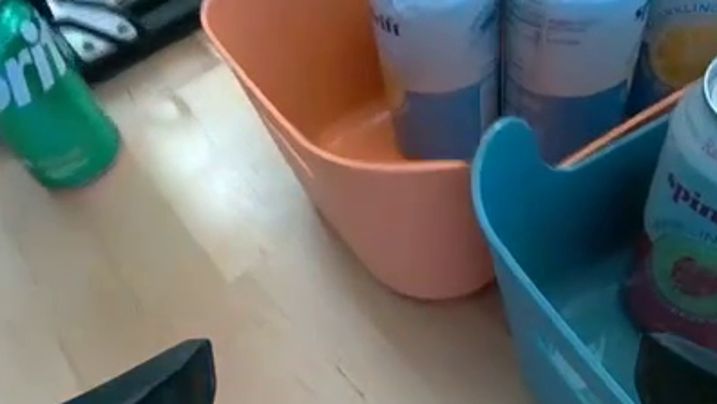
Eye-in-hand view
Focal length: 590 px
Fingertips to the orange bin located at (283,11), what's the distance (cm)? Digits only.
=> 25.9
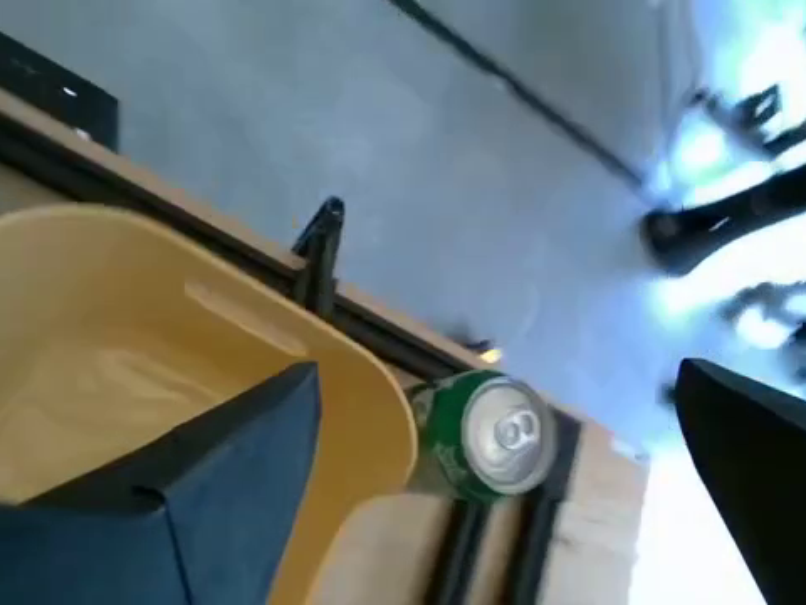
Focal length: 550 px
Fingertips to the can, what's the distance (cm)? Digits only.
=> 15.9
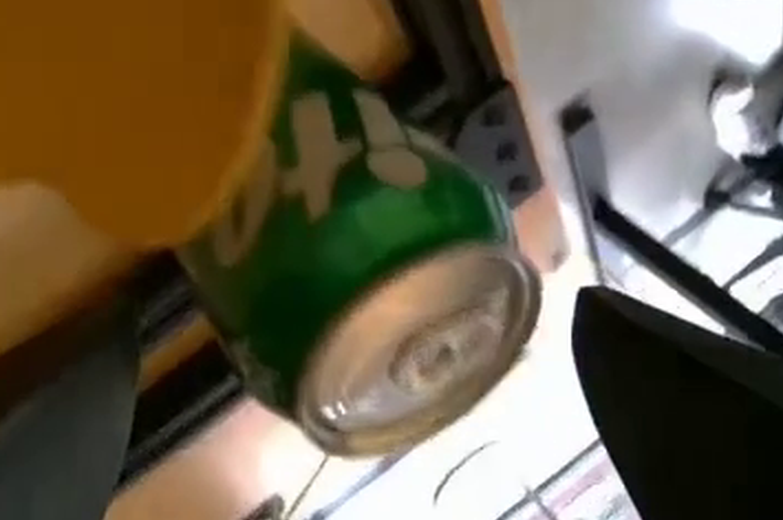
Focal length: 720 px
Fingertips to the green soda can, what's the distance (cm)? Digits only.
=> 1.5
